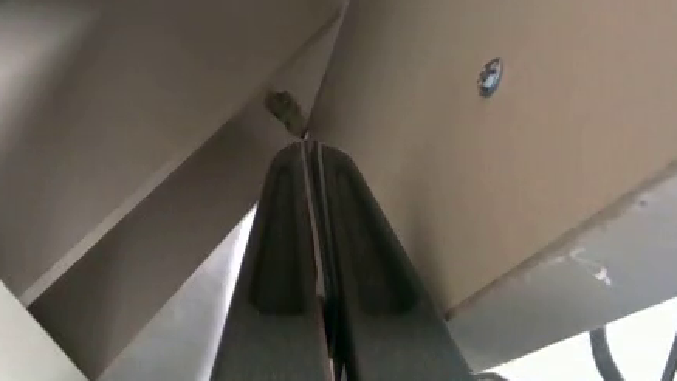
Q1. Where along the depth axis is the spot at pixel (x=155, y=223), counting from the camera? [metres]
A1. 0.609 metres

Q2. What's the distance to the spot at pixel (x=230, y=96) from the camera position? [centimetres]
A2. 39.9 centimetres

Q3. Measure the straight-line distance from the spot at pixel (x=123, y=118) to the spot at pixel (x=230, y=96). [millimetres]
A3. 85 millimetres

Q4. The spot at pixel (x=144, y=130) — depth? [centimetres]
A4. 36.3 centimetres

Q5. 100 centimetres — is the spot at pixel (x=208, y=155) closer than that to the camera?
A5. yes

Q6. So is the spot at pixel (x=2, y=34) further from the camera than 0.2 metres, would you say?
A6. yes

